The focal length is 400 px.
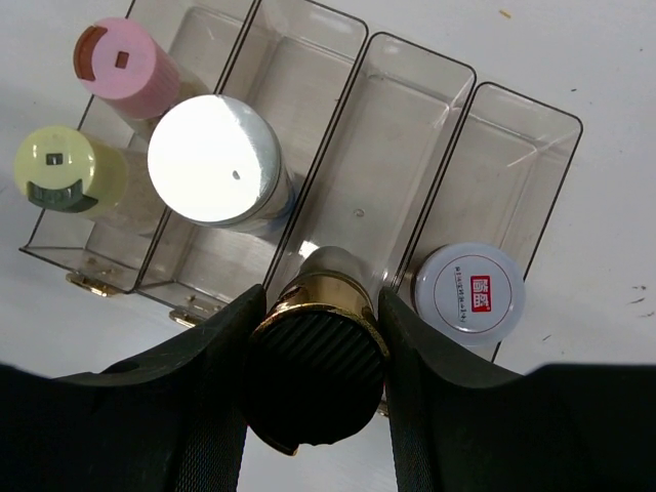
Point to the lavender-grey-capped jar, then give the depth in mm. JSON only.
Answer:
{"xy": [472, 292], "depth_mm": 221}

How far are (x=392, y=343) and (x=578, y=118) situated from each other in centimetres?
31.8

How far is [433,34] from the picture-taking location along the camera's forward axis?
32.9 centimetres

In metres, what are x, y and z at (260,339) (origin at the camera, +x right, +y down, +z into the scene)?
(-0.020, 0.025, 0.104)

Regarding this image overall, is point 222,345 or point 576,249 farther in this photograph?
point 576,249

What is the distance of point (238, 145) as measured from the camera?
17.0 centimetres

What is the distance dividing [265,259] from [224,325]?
0.220 meters

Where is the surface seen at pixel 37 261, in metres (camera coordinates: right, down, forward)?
(-0.242, 0.015, 0.320)

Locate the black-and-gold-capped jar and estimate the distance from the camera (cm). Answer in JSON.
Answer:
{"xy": [313, 384], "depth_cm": 10.5}

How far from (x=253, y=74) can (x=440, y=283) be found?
0.753ft

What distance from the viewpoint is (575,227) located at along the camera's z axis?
0.322m

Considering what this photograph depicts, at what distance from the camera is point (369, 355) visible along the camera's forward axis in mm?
105

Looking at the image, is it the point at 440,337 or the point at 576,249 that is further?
the point at 576,249

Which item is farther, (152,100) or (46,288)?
(46,288)

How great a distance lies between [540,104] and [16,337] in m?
0.446

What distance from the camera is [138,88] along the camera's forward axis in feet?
0.711

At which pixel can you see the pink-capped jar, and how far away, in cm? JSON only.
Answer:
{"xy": [121, 64], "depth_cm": 21.7}

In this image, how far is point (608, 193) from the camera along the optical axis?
0.324 metres

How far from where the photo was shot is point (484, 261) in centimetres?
22.2

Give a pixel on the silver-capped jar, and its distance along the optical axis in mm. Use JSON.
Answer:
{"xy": [213, 158], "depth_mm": 170}

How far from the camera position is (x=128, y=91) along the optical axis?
0.217 metres
